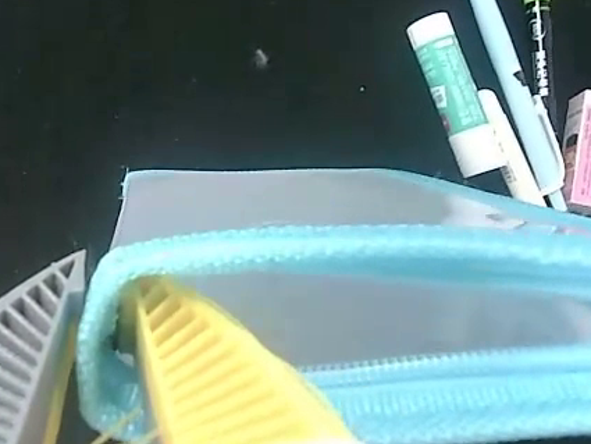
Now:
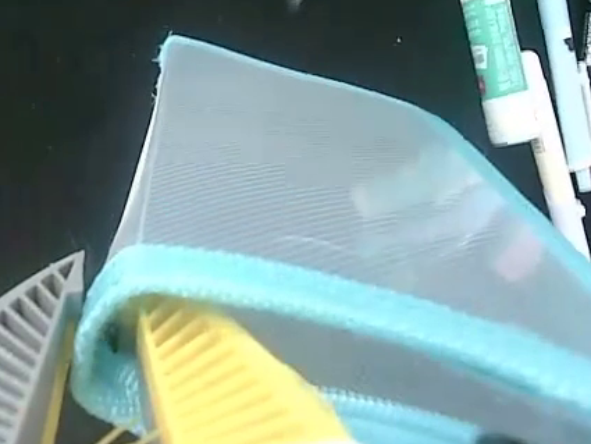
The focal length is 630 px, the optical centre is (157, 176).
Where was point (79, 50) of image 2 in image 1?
[66, 118]
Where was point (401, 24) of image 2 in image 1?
[362, 74]
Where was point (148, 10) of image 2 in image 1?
[127, 77]
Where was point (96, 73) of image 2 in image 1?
[83, 137]
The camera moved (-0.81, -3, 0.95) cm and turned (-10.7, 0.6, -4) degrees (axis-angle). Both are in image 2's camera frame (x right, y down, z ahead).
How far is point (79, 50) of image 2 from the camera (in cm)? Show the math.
In image 1: (66, 118)
Lens distortion: small
Without the rotation = (66, 118) rotated by (10.7, -0.6, 4) degrees = (64, -11)
Disparity in y = -11 - 50 = -61 px
Pixels from centre = -11 - 176 = -187 px
Depth = (focal length · move down - pixels from centre · move ahead) / disparity = (630 · (-3) - (-187) · 0.95) / (-61) = (-1890 - (-177.65)) / (-61) = -1712.35 / (-61) = 28.1 cm
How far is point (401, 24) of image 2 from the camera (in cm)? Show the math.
In image 1: (362, 74)
Lens distortion: small
Without the rotation = (362, 74) rotated by (10.7, -0.6, 4) degrees = (375, -36)
Disparity in y = -36 - 24 = -60 px
Pixels from centre = -36 - 176 = -212 px
Depth = (focal length · move down - pixels from centre · move ahead) / disparity = (630 · (-3) - (-212) · 0.95) / (-60) = (-1890 - (-201.4)) / (-60) = -1688.6 / (-60) = 28.1 cm
